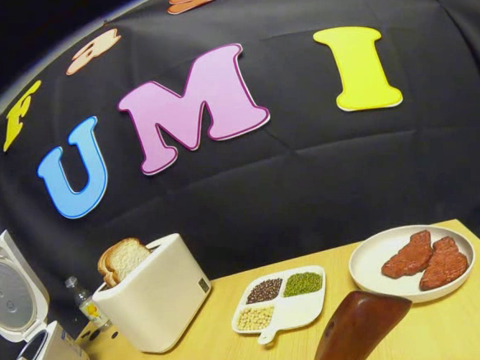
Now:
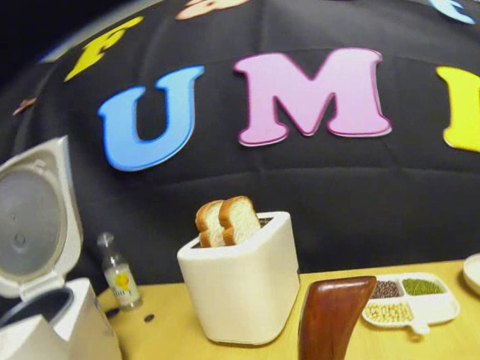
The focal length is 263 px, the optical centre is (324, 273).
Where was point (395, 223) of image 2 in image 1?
[305, 209]
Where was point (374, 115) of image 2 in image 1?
[249, 109]
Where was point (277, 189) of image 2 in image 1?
[187, 205]
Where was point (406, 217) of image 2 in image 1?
[315, 200]
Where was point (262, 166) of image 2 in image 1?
[168, 188]
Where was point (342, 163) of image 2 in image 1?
[235, 164]
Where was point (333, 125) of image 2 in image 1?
[213, 132]
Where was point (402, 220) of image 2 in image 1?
[311, 204]
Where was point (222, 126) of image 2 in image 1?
[129, 161]
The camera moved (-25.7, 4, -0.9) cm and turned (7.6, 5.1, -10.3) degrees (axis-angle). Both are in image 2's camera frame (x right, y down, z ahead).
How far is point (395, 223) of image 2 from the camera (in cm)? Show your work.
Same point in image 1: (305, 209)
Lens distortion: too large to triangulate
Depth ≈ 64.1 cm
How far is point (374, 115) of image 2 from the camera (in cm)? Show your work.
Same point in image 1: (249, 109)
Lens distortion: too large to triangulate
Depth ≈ 51.5 cm
